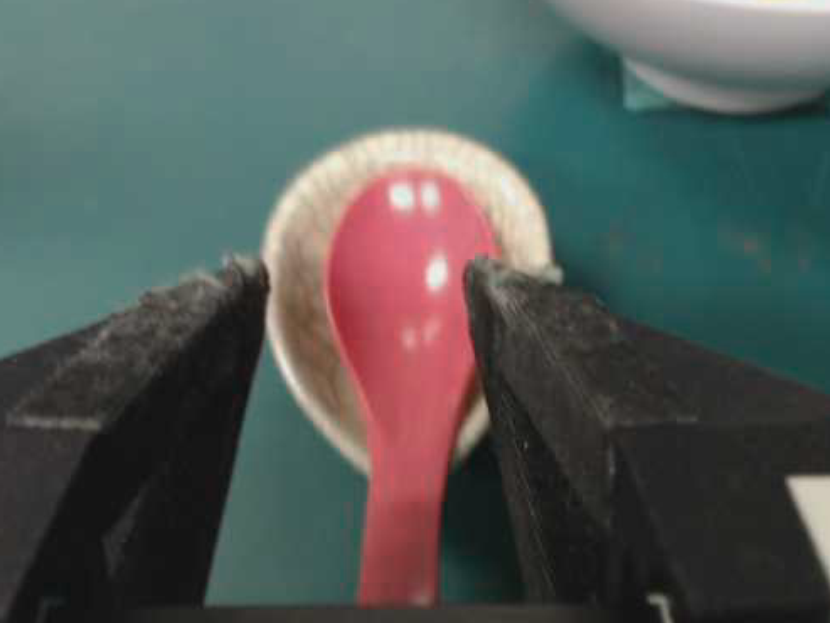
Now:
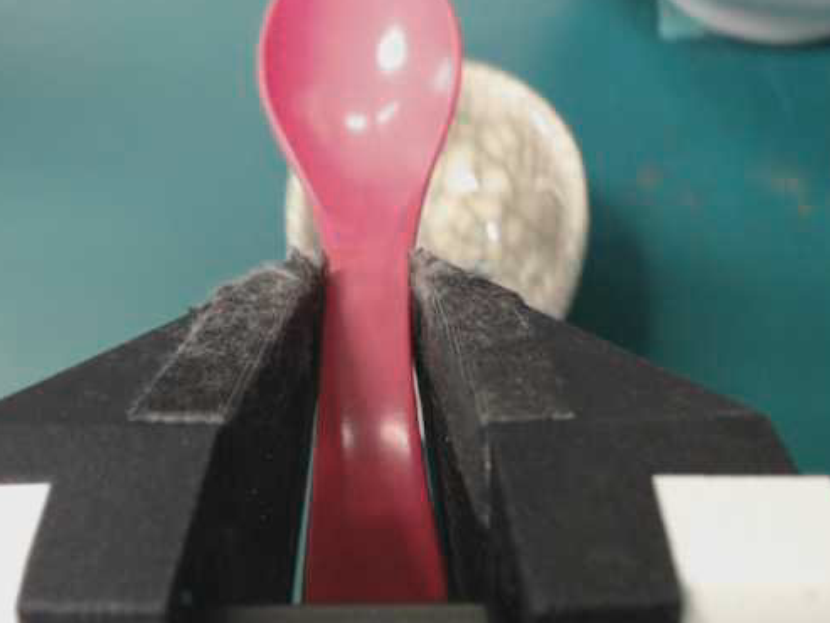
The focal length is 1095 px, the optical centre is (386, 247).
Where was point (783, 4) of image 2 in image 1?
[735, 70]
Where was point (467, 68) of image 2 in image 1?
[434, 135]
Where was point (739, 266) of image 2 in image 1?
[703, 324]
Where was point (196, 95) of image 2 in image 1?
[174, 168]
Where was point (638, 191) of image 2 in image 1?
[604, 253]
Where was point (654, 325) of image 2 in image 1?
hidden
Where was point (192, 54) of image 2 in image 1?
[172, 130]
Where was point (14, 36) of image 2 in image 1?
out of view
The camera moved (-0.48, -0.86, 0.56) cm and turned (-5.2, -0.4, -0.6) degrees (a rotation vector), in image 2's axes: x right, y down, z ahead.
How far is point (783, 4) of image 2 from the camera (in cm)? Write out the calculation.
Match in image 1: (735, 70)
Lens distortion: small
With the camera's turn undone = (735, 70) rotated by (5.2, 0.4, 0.6) degrees = (753, -30)
Shift in y = -30 - 4 = -34 px
Pixels from centre = -30 - 247 = -277 px
Depth = (focal length * move down - pixels from centre * move ahead) / shift = (1095 * (-0.86) - (-277) * 0.56) / (-34) = (-941.7 - (-155.12)) / (-34) = -786.58 / (-34) = 23.1 cm
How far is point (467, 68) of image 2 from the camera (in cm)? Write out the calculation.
Match in image 1: (434, 135)
Lens distortion: small
With the camera's turn undone = (434, 135) rotated by (5.2, 0.4, 0.6) degrees = (444, 34)
Shift in y = 34 - 68 = -34 px
Pixels from centre = 34 - 247 = -213 px
Depth = (focal length * move down - pixels from centre * move ahead) / shift = (1095 * (-0.86) - (-213) * 0.56) / (-34) = (-941.7 - (-119.28)) / (-34) = -822.42 / (-34) = 24.2 cm
